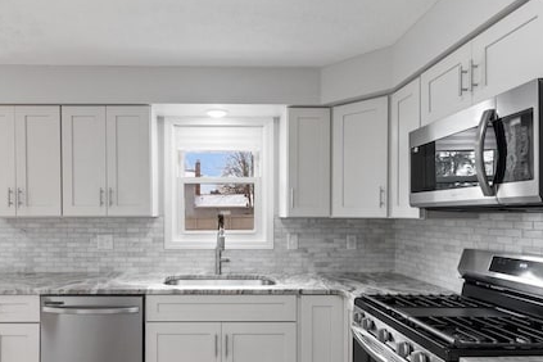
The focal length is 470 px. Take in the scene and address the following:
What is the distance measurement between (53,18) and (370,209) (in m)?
2.16

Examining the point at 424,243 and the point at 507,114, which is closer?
the point at 507,114

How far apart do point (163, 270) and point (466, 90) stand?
2.40 m

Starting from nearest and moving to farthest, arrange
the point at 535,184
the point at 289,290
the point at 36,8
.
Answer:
the point at 535,184
the point at 36,8
the point at 289,290

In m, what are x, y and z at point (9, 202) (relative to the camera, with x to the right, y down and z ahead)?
(-1.80, 0.14, 3.05)

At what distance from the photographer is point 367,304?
7.48 feet

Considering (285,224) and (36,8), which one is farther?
(285,224)

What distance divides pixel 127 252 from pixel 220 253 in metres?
0.72

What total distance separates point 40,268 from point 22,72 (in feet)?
4.72

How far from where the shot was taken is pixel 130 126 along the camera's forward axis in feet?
10.5

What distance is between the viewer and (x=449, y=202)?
210 centimetres

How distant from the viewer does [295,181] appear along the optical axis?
332cm

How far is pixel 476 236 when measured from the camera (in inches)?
106

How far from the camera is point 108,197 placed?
10.3 ft

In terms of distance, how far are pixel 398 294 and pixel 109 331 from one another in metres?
1.69

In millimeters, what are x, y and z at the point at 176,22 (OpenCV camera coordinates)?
(-503, -829, 2480)

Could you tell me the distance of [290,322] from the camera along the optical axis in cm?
286

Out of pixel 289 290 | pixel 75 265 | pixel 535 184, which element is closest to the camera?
pixel 535 184

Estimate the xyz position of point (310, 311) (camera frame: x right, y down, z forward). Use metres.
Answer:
(0.23, 0.81, 2.88)

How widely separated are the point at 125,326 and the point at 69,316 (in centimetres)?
34

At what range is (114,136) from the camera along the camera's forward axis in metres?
3.17

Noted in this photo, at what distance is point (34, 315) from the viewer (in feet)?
8.82

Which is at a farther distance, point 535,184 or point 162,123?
point 162,123
